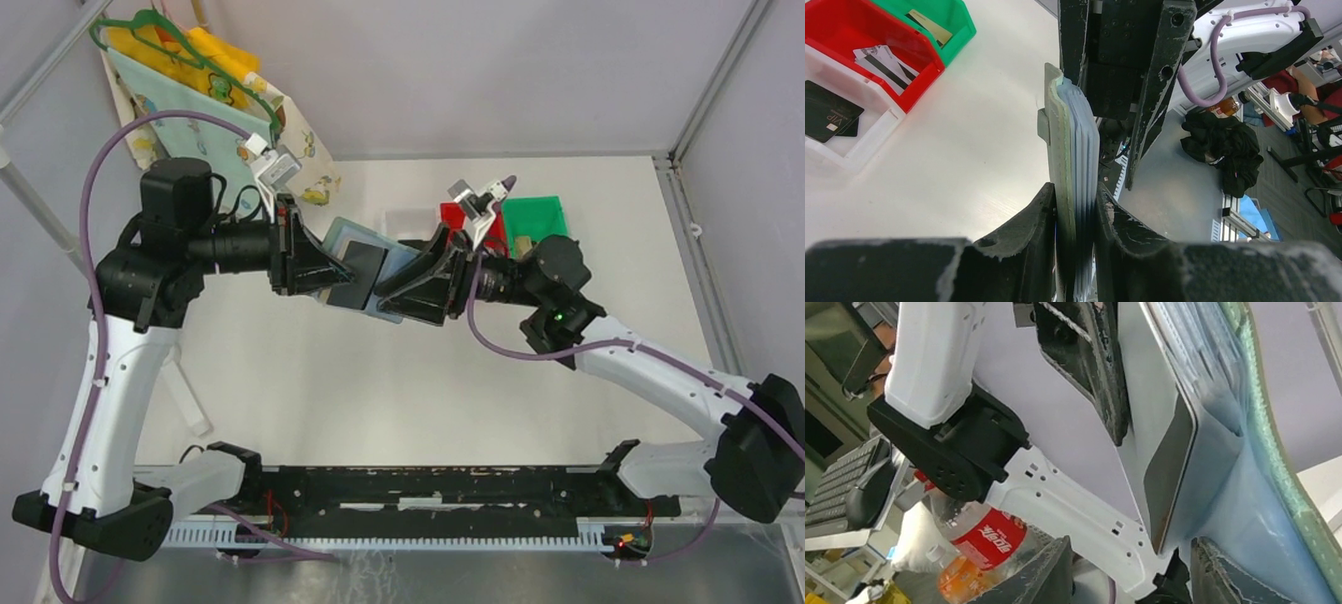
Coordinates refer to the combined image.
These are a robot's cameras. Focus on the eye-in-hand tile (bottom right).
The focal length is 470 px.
**Question:** How far away from the fingertips is the dark card @ (1171, 447)? Give it in inches.
**Answer:** The distance separating the dark card @ (1171, 447) from the fingertips is 1.6 inches.

